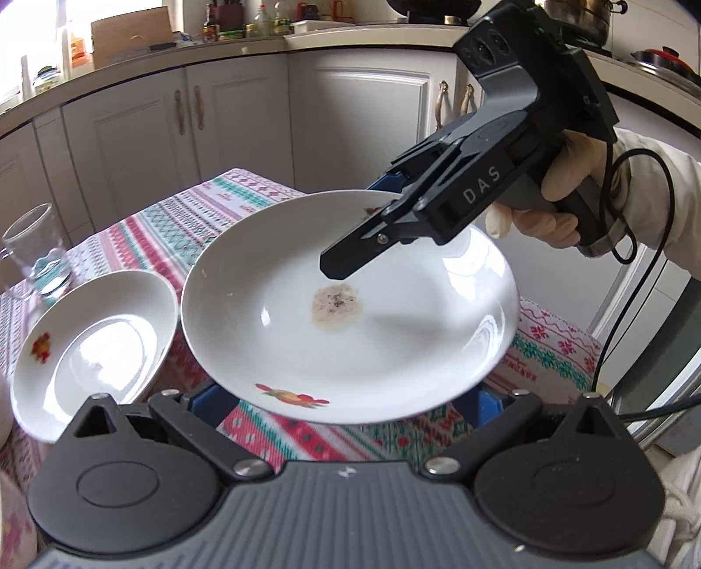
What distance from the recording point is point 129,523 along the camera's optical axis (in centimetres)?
3.6

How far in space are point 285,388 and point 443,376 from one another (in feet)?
0.220

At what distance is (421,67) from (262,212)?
68.4 centimetres

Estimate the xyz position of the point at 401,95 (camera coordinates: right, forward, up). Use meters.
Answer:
(0.139, 0.708, 0.503)

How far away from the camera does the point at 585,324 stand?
66.8cm

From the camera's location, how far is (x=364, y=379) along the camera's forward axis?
14.4cm

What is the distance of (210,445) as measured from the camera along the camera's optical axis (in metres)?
0.065

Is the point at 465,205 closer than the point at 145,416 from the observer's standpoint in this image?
No

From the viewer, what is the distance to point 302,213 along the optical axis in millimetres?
218

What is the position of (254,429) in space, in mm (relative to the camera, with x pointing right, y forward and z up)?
(-58, 186, -84)

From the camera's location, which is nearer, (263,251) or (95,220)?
(263,251)

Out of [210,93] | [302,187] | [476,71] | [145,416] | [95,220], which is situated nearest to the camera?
[145,416]

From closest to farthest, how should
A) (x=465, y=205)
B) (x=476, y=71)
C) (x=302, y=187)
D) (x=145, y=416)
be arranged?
(x=145, y=416) → (x=465, y=205) → (x=476, y=71) → (x=302, y=187)

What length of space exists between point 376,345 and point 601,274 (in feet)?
2.350

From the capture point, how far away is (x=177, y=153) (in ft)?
2.693

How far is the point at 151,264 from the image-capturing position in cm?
31.9

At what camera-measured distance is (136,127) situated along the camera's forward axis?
0.684 meters

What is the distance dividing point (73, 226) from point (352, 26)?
3.056 ft

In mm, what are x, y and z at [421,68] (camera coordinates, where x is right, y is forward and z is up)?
(177, 627, 537)

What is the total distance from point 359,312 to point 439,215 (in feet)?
0.252

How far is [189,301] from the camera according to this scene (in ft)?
0.481

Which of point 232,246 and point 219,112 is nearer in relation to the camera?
point 232,246

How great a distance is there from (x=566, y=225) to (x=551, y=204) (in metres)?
0.019
